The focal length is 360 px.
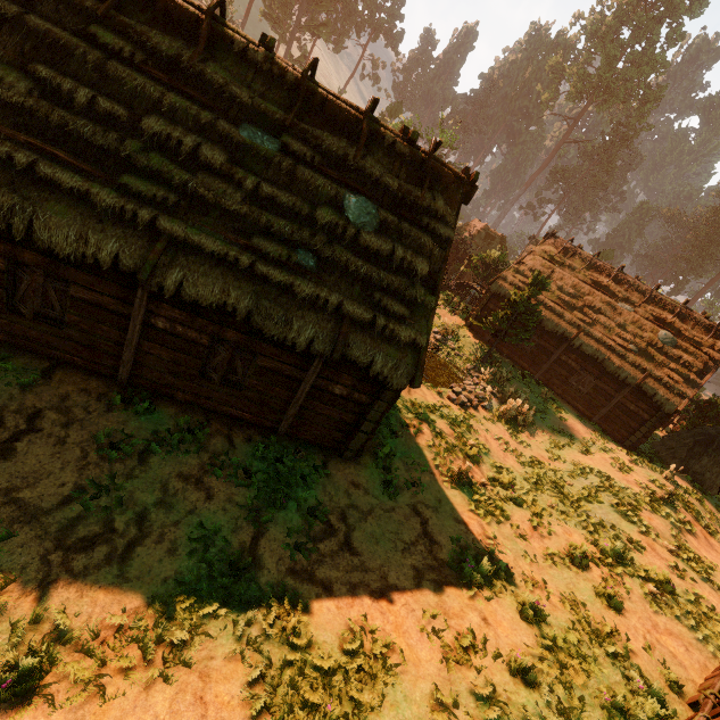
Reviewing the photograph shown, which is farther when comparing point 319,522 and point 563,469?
point 563,469

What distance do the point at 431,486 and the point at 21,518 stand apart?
9096mm

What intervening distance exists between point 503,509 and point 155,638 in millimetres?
9384

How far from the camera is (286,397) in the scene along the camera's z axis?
938cm

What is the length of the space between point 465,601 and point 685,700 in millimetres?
4557

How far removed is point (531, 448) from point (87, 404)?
16497 millimetres

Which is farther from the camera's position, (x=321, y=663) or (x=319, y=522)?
(x=319, y=522)

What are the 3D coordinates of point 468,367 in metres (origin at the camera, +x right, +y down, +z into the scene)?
(6.57, 0.48, 22.10)

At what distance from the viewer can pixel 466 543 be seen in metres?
9.10

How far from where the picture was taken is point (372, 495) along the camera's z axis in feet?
31.8

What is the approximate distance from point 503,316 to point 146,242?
68.3 ft

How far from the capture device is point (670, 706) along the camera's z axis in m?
6.78

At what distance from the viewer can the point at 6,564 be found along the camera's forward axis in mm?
5205

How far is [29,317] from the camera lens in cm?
772

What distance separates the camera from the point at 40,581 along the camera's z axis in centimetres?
523

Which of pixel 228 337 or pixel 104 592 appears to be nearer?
pixel 104 592

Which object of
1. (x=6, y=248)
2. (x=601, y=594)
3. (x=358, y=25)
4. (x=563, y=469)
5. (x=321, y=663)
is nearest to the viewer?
(x=321, y=663)

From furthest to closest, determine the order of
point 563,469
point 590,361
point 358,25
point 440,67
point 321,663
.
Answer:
point 440,67, point 358,25, point 590,361, point 563,469, point 321,663

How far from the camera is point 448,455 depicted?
12341 millimetres

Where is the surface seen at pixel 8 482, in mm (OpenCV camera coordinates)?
(-5795, 2026, 6012)

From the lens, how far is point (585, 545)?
988 cm

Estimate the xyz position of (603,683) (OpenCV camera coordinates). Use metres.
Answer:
(4.35, 5.77, 6.48)

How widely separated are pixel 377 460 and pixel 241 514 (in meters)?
4.55
